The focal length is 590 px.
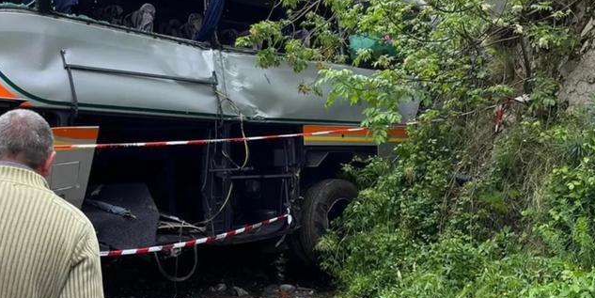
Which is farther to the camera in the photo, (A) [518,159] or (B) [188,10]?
(B) [188,10]

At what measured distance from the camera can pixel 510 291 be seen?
4023 millimetres

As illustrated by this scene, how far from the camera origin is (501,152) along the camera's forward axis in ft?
17.8

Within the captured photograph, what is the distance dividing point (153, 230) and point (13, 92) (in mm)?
1568

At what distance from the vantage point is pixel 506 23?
526cm

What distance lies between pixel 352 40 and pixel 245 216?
7.85ft

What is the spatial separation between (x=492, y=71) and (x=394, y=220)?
1.84m

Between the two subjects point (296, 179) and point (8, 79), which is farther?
point (296, 179)

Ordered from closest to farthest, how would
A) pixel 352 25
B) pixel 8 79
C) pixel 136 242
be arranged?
1. pixel 8 79
2. pixel 136 242
3. pixel 352 25

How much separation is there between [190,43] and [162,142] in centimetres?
92

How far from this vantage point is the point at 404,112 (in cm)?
714

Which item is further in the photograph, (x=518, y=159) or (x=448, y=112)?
(x=448, y=112)

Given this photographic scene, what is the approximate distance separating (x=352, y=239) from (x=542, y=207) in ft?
6.76

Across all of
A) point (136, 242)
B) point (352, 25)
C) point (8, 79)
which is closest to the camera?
point (8, 79)

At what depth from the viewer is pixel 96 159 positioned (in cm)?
531

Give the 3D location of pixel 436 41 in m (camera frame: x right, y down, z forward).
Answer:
(1.40, -1.08, 5.97)

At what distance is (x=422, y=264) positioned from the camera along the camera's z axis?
511cm

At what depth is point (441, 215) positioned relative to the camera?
5.68 m

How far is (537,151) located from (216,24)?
305cm

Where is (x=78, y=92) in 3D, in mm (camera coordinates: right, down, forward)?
(-1611, -415, 4386)

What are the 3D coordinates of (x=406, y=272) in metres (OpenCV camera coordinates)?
(0.95, 1.07, 5.16)

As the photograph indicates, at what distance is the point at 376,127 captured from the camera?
531 centimetres

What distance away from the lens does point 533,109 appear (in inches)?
216
